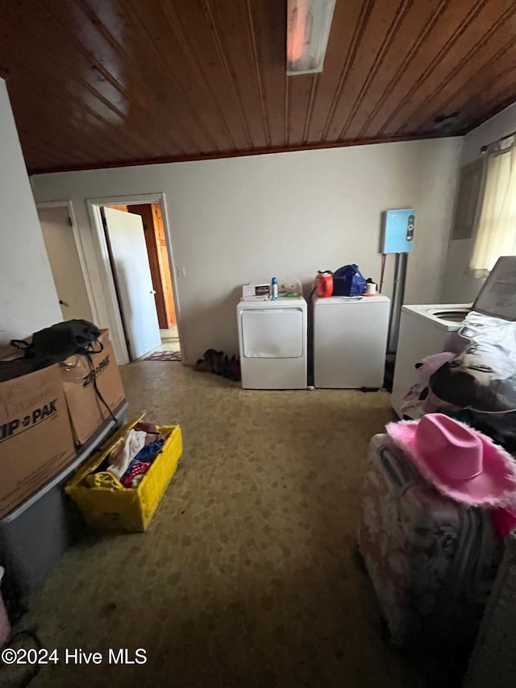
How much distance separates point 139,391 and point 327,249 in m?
2.50

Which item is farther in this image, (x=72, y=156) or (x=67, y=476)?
(x=72, y=156)

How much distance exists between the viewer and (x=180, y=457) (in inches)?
74.4

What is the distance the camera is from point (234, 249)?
3148 millimetres

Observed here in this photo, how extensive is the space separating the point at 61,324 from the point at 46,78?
1395 millimetres

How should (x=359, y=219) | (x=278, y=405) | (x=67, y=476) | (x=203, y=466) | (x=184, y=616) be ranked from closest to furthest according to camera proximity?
(x=184, y=616), (x=67, y=476), (x=203, y=466), (x=278, y=405), (x=359, y=219)

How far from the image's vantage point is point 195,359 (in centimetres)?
355

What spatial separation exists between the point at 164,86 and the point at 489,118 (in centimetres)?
256

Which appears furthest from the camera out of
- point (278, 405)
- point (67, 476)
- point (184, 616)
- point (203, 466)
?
point (278, 405)

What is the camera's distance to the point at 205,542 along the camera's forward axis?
1.32 meters

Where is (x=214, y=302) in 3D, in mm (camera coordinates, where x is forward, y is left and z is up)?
(3330, 515, 486)

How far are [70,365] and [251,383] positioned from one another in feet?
5.71

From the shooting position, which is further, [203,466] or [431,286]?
[431,286]

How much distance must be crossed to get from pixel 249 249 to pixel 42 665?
122 inches

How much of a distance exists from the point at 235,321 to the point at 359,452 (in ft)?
6.57

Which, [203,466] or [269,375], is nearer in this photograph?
[203,466]

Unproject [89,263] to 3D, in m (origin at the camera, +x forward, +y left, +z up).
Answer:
(3.36, 2.00, 0.96)

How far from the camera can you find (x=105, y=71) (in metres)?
1.56

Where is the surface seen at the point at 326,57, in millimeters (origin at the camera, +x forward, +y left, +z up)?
(1534, -372, 1547)

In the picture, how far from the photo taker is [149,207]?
495 cm

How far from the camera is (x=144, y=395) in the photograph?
2846 millimetres

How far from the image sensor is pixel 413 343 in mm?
2008

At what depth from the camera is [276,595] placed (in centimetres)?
110
